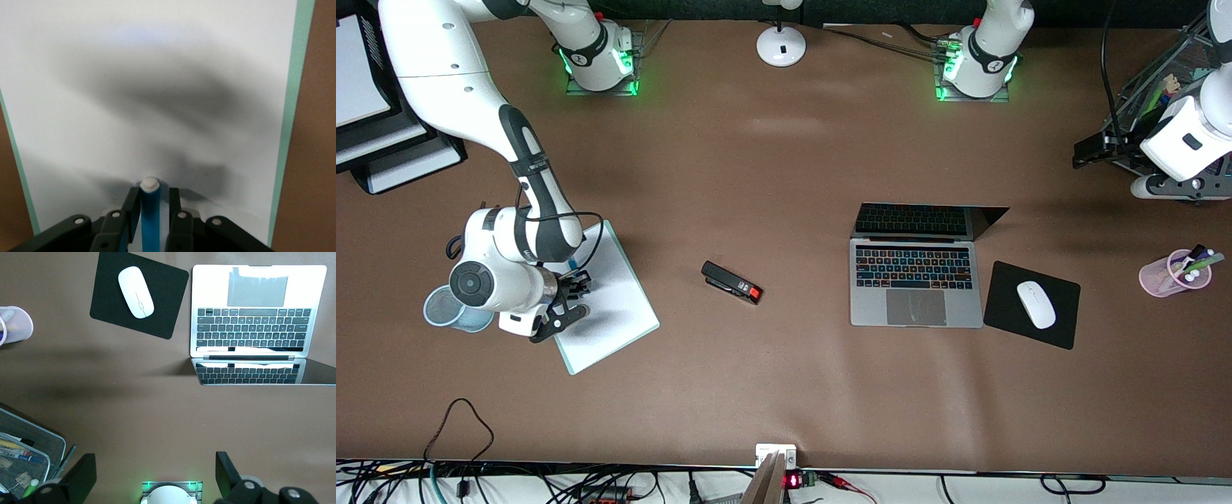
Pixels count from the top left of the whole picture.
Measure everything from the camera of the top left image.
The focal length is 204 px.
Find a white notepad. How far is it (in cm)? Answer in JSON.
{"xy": [173, 79], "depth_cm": 14.2}
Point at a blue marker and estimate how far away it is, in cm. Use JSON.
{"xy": [150, 212], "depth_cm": 16.9}
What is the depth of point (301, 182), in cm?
15.6
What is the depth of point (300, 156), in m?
0.150
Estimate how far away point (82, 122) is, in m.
0.158
